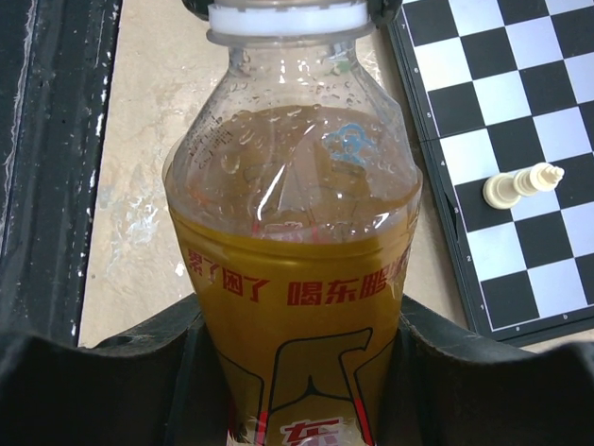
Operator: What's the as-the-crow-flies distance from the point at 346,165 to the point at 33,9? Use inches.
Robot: 13.9 in.
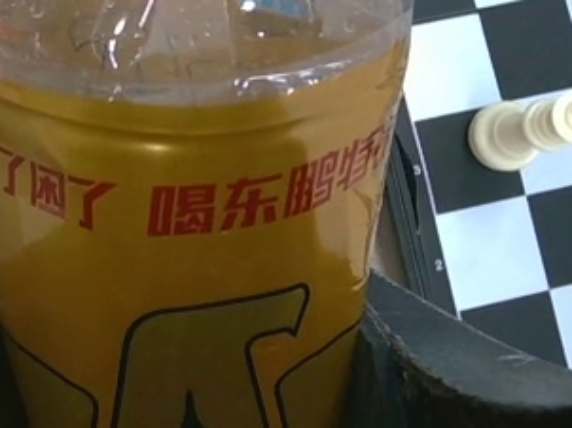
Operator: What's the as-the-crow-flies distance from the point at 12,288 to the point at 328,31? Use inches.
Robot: 1.7 in.
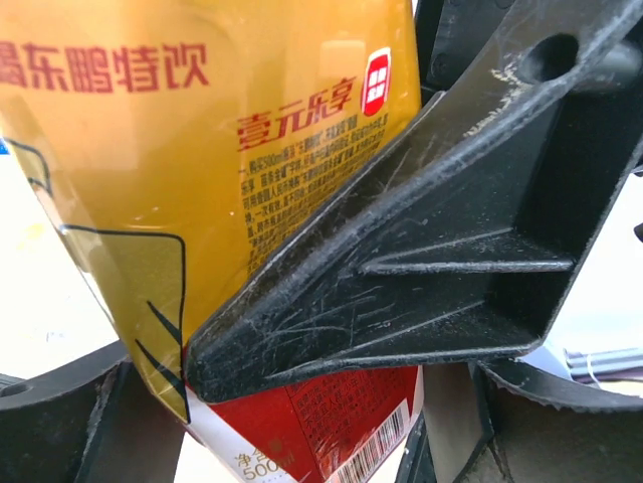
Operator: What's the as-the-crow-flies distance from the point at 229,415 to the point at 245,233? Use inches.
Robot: 1.5 in.
